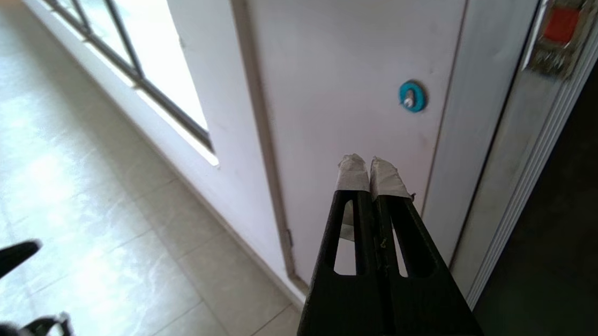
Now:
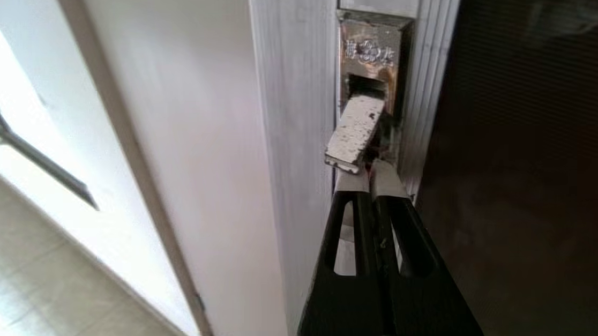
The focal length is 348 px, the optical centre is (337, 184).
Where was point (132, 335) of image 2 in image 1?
[226, 263]
